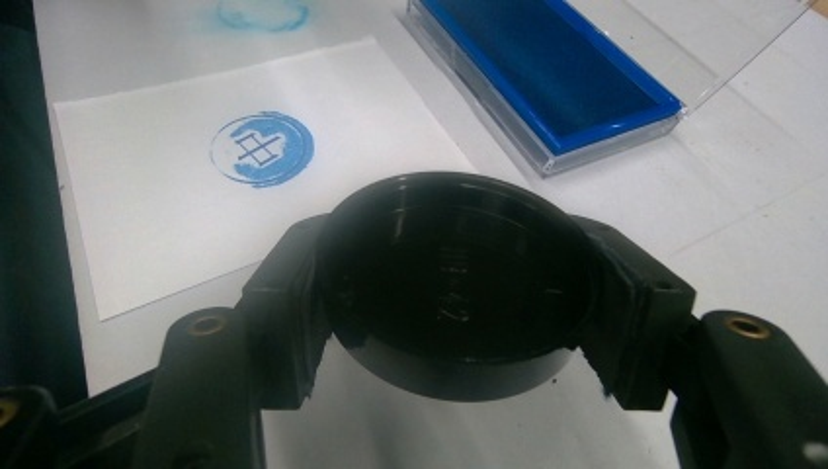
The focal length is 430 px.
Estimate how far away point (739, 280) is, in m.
0.176
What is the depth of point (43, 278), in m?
0.140
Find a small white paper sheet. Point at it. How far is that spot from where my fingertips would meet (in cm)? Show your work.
Where the fingertips would meet: at (447, 259), depth: about 11.2 cm
Small white paper sheet: at (182, 219), depth: about 15.8 cm
Ahead = object depth - fingertip depth = 15.8 - 11.2 = 4.6 cm
Right of the fingertips: about -9.5 cm
Down from the fingertips: about -1.2 cm
Straight-line distance = sqrt(ahead^2 + right^2 + down^2) = sqrt(4.6^2 + (-9.5)^2 + (-1.2)^2) = 10.6 cm
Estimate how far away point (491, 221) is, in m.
0.092
